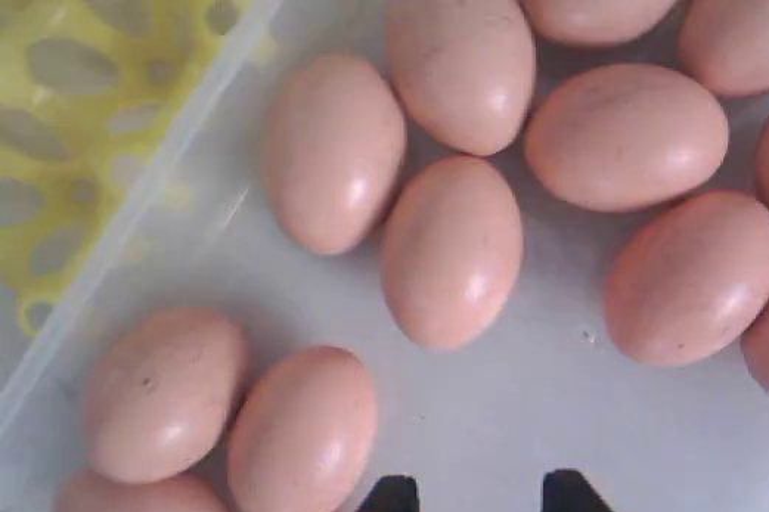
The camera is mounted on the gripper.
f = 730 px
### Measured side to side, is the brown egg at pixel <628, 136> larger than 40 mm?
Yes

